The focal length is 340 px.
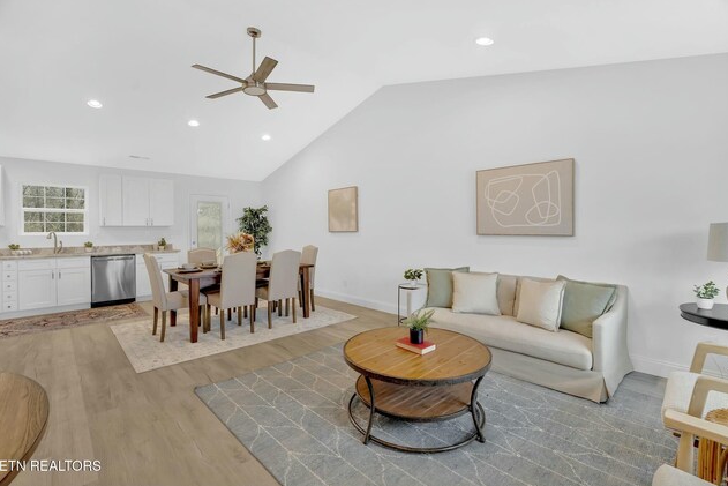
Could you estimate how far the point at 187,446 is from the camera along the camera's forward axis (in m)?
2.09

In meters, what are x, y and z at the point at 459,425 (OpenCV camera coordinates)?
(0.65, 1.23, 2.30)

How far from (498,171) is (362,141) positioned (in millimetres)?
2417

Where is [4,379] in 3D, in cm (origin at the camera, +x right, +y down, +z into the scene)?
(-114, 43, 109)

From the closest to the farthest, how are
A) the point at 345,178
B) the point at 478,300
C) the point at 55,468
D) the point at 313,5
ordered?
the point at 55,468
the point at 313,5
the point at 478,300
the point at 345,178

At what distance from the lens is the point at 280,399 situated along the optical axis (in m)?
2.64

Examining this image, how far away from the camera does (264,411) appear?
2.48 m

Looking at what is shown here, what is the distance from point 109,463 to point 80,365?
185 centimetres

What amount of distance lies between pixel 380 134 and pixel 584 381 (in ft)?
13.5

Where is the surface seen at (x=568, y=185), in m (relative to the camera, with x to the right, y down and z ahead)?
(2.07, -0.58, 3.45)

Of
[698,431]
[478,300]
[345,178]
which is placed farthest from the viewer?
[345,178]

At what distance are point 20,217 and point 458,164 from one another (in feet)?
22.2

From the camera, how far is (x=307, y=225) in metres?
6.82

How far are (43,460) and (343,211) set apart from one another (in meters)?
4.58

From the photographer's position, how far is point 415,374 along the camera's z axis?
81.6 inches

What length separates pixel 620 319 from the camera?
289 cm

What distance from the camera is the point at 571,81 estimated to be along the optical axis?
344 cm

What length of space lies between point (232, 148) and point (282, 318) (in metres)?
3.37

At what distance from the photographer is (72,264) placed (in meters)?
5.44

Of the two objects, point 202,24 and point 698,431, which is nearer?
point 698,431

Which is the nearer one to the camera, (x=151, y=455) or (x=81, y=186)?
(x=151, y=455)

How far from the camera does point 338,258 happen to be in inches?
241

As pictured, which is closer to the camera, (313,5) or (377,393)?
(377,393)
